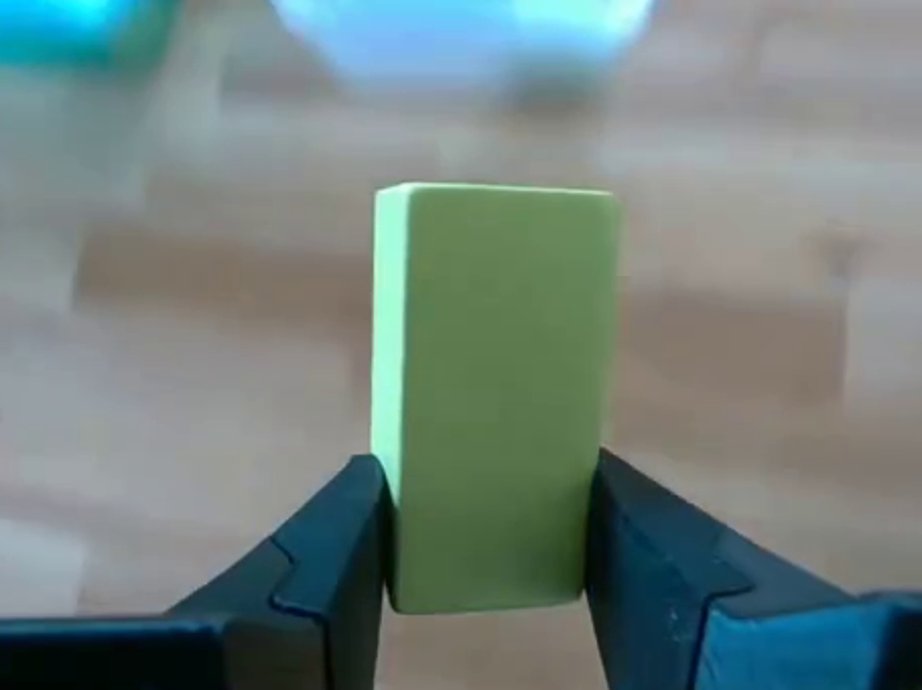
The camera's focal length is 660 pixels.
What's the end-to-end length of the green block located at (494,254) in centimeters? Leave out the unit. 5.6
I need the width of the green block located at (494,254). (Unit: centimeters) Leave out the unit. 3.2
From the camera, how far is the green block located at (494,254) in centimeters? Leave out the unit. 8.3
